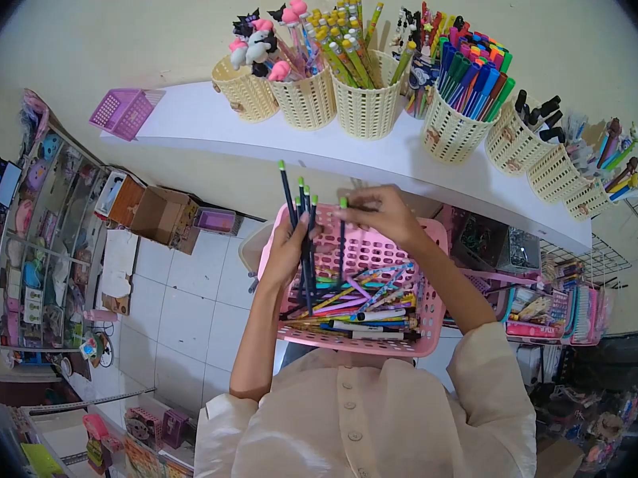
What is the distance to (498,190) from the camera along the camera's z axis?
0.274m

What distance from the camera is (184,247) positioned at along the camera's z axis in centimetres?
131.1

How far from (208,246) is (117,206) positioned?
2.891 feet

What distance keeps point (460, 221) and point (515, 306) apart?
0.416 metres

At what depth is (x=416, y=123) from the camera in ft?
1.031

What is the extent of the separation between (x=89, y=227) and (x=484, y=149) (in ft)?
7.544

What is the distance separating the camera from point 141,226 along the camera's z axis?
1298mm

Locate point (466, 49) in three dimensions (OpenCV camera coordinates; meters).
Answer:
(0.133, -0.171, 0.140)

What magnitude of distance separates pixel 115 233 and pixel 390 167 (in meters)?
1.968

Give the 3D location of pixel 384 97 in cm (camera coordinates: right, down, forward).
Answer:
(7.3, -15.6, 23.2)

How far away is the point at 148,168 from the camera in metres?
1.358

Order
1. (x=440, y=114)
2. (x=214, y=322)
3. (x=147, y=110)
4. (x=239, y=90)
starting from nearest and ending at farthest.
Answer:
1. (x=440, y=114)
2. (x=239, y=90)
3. (x=147, y=110)
4. (x=214, y=322)

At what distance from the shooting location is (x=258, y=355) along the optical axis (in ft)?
1.021

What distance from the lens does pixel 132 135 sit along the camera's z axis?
0.399m

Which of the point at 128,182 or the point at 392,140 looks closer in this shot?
the point at 392,140

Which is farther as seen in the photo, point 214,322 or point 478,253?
point 214,322

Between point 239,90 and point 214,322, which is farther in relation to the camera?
point 214,322

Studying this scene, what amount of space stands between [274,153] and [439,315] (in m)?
0.366

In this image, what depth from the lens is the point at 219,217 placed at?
1395 mm

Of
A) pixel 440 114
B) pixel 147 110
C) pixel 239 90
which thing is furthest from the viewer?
pixel 147 110

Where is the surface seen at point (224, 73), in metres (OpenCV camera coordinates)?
(-0.145, -0.251, 0.292)

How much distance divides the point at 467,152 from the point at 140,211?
167.5 centimetres

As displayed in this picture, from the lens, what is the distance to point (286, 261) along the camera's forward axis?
0.317m
